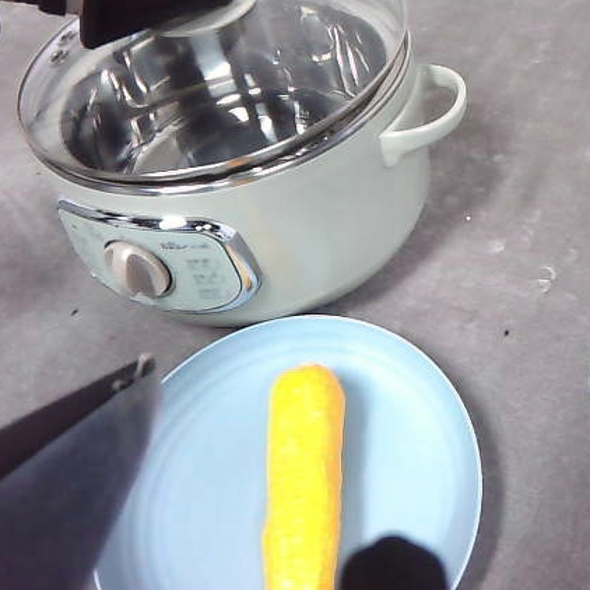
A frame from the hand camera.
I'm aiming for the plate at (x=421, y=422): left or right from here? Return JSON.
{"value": "right"}
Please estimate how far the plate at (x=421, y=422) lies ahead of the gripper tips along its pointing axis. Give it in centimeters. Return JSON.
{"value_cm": 18.1}
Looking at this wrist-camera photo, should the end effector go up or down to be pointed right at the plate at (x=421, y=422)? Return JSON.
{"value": "down"}
